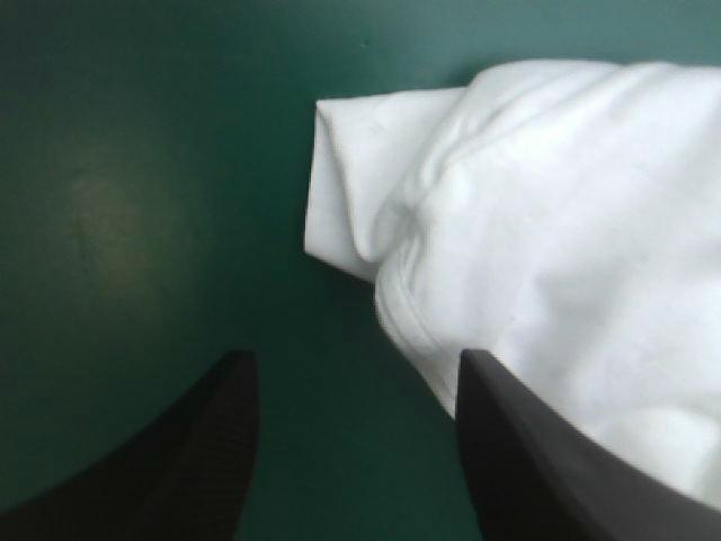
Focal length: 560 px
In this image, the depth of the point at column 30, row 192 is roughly 15 centimeters.
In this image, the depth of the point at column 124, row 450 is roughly 8 centimeters.
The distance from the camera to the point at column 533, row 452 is 8 centimeters.
